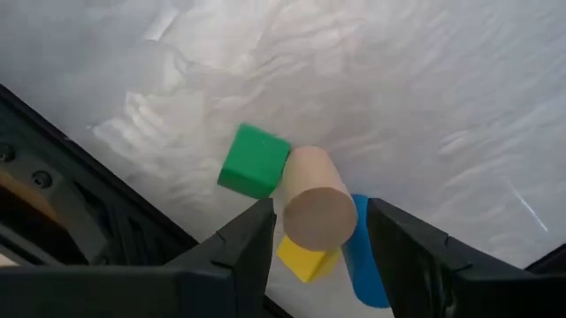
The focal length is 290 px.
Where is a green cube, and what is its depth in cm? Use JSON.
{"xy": [254, 163], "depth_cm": 14.7}
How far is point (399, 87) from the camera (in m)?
0.15
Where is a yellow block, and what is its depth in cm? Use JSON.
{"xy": [311, 264], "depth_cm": 16.6}
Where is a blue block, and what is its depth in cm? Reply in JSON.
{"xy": [364, 276], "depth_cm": 12.3}
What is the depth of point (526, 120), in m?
0.16
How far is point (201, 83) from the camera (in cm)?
15.1
